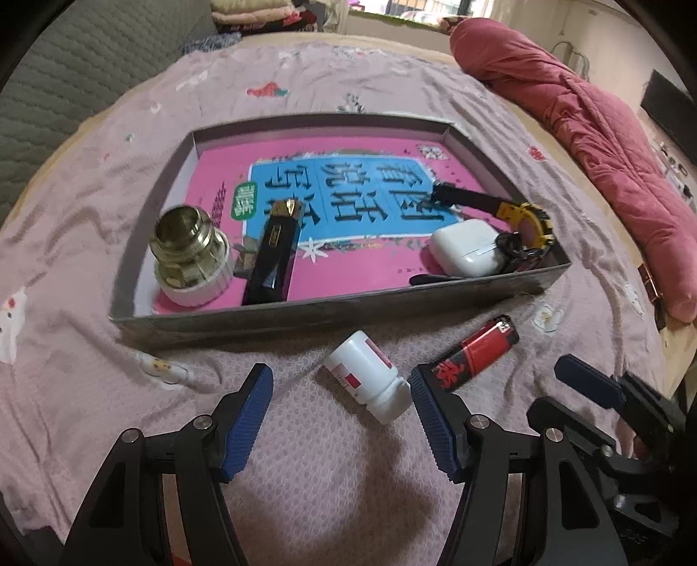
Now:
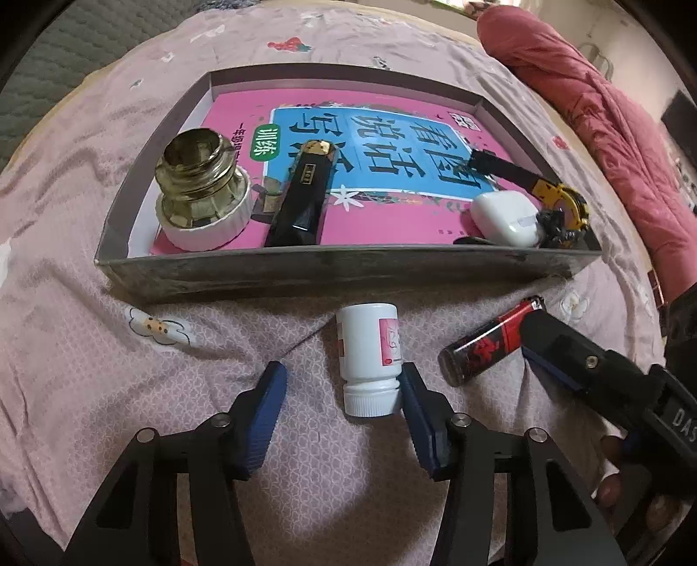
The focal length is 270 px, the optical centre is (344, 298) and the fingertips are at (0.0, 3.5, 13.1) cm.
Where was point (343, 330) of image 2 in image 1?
[314, 366]
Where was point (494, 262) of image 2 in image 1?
[455, 291]
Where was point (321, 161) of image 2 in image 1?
[287, 222]
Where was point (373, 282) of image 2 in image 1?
[338, 324]
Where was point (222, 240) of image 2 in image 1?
[210, 296]
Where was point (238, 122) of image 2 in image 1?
[221, 180]
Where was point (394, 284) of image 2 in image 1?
[359, 323]
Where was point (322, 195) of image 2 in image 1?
[287, 253]
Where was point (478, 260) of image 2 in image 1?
[437, 292]
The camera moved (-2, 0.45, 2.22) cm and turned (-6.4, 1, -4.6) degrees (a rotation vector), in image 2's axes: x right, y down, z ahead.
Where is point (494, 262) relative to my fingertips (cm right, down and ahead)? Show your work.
In image 1: (455, 291)
Lens distortion: too large to triangulate
Depth ≈ 11.5 cm
Right of the camera ≈ 7.3 cm
Down from the camera ≈ -1.7 cm
Offset = (right, down, depth) − fingertips = (7.3, -1.7, 11.5) − (0.0, 3.5, 13.1) = (7.3, -5.2, -1.6) cm
Between the fingers? no
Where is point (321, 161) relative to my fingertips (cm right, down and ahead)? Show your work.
In image 1: (287, 222)
Lens distortion: small
Without the rotation = (287, 222) rotated by (6.4, -1, 4.6) degrees = (287, 183)
Parallax in x = 287 − 321 = -34 px
Pixels from centre = 287 − 344 = -57 px
Depth = (focal length × move right − pixels from centre × move ahead) ÷ parallax = (270 × (-2) − (-57) × 2.22) ÷ (-34) = (-540 − (-126.54)) ÷ (-34) = -413.46 ÷ (-34) = 12.2 cm
Right of the camera ≈ -1.1 cm
Down from the camera ≈ -6.9 cm
Offset = (right, down, depth) − fingertips = (-1.1, -6.9, 12.2) − (0.0, 3.5, 13.1) = (-1.1, -10.4, -0.9) cm
Between the fingers? no
